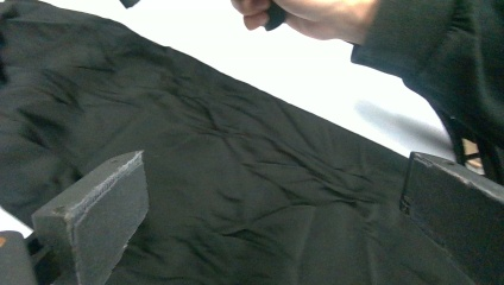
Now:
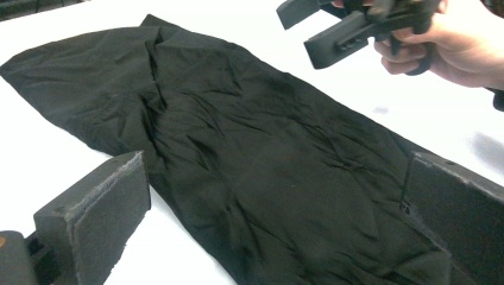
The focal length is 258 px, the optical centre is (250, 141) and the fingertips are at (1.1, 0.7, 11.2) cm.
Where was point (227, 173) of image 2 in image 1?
[77, 148]
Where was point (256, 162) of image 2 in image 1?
[118, 135]
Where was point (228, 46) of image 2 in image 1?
[101, 22]
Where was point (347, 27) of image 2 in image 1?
out of view
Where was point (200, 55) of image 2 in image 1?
[63, 30]
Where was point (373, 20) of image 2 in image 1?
out of view
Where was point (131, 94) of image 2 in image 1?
out of view
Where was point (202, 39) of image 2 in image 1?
[70, 15]
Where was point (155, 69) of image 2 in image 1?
[3, 45]
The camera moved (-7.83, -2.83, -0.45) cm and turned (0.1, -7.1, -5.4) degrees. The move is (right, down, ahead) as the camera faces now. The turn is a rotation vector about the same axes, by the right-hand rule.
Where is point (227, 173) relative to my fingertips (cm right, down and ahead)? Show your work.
Match in image 1: (77, 148)
Lens distortion: small
Without the rotation = (77, 148) rotated by (-0.1, 7.1, 5.4) degrees = (120, 134)
Parallax in x = 120 - 227 = -107 px
Pixels from centre = 120 - 250 = -130 px
Depth = (focal length · move right - pixels from centre · move ahead) / parallax = (258 · (-7.83) - (-130) · (-0.45)) / (-107) = (-2020.14 - 58.5) / (-107) = -2078.64 / (-107) = 19.4 cm
Right of the camera = (x - centre x) · depth / focal length = (227 - 250) · 19.4 / 258 = -1.7 cm
Down from the camera = (y - centre y) · depth / focal length = (173 - 141) · 19.4 / 258 = 2.4 cm
Offset = (right, down, depth) - fingertips = (-1.7, 2.4, 19.4) - (1.1, 0.7, 11.2) = (-2.8, 1.7, 8.2) cm
If I closed now, would that point be between the fingertips? no
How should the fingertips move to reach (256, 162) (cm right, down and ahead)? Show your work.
Match in image 1: (118, 135)
Lens distortion: small
Without the rotation = (118, 135) rotated by (-0.1, 7.1, 5.4) degrees = (157, 125)
Parallax in x = 157 - 256 = -99 px
Pixels from centre = 157 - 250 = -93 px
Depth = (focal length · move right - pixels from centre · move ahead) / parallax = (258 · (-7.83) - (-93) · (-0.45)) / (-99) = (-2020.14 - 41.85) / (-99) = -2061.99 / (-99) = 20.8 cm
Right of the camera = (x - centre x) · depth / focal length = (256 - 250) · 20.8 / 258 = 0.5 cm
Down from the camera = (y - centre y) · depth / focal length = (162 - 141) · 20.8 / 258 = 1.7 cm
Offset = (right, down, depth) - fingertips = (0.5, 1.7, 20.8) - (1.1, 0.7, 11.2) = (-0.6, 1.0, 9.6) cm
If I closed now, would that point be between the fingertips? no
